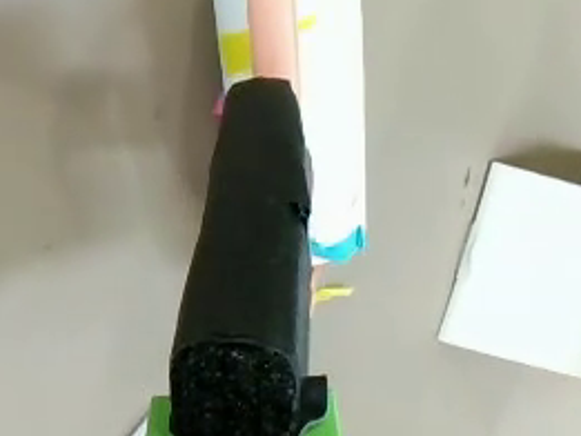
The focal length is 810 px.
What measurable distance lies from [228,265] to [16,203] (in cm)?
13.3

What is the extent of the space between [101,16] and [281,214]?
0.121 m

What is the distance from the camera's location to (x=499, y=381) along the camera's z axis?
0.521m

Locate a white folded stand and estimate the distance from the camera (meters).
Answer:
(564, 272), 0.410 meters

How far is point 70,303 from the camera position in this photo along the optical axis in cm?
26.7

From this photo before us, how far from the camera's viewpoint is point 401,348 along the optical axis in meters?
0.418

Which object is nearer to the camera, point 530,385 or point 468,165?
point 468,165

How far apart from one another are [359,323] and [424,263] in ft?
0.154

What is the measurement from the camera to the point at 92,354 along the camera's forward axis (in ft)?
0.927

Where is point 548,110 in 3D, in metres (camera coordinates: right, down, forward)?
(0.144, -0.058, 0.431)

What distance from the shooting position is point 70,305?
0.879 ft

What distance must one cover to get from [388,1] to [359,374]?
7.33 inches

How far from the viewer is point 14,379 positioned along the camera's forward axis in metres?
0.264

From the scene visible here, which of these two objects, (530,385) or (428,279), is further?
(530,385)

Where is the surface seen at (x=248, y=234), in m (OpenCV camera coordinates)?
(-0.007, 0.003, 0.137)

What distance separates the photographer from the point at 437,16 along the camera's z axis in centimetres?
33.8

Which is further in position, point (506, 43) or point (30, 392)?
point (506, 43)

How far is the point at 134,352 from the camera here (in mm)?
295
